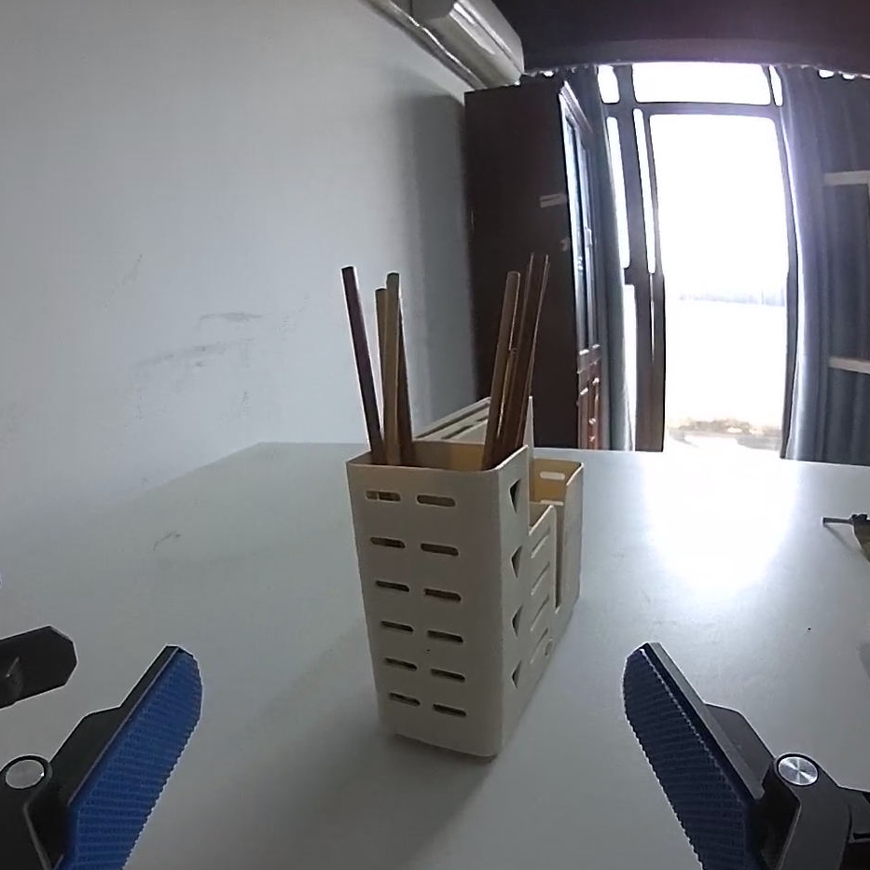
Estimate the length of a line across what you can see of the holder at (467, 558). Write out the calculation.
Actual size ~ 16.6 cm
Edges: (460, 750), (465, 442)
Size in pixels = sqrt((465 - 460)**2 + (750 - 442)**2) = 308 px
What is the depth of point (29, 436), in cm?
73.2
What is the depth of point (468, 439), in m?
0.320
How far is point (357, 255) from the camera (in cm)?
151.1
